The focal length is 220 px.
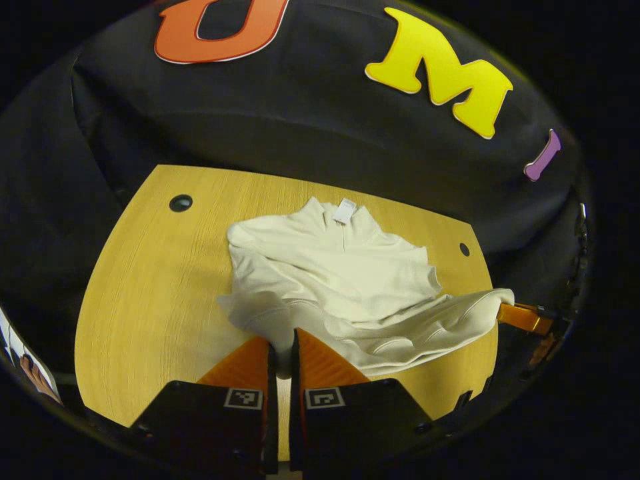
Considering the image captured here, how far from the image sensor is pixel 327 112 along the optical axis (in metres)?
0.296

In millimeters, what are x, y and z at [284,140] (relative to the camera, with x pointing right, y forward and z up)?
(-58, 349, 208)

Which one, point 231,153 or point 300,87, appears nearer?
point 300,87

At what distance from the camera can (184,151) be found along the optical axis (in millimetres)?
348

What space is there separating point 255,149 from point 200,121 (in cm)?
13.0

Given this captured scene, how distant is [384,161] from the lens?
0.388m

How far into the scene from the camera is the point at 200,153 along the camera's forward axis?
360mm

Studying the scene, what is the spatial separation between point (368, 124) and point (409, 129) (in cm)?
8.2

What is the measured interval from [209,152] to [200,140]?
0.037 meters

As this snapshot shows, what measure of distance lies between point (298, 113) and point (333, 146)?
0.096 m

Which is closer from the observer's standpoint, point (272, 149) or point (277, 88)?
point (277, 88)

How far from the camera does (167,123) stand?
27.7cm

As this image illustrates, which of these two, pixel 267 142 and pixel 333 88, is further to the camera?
pixel 267 142

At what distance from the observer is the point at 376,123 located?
12.25 inches

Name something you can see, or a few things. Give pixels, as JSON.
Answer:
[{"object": "small white tag", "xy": [345, 211]}, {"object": "table", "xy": [141, 300]}, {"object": "garment", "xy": [341, 280]}]

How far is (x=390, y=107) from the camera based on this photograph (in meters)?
0.281

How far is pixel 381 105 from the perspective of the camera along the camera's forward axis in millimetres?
278

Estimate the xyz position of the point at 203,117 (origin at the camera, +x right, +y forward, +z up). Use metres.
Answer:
(-0.198, 0.285, 0.258)
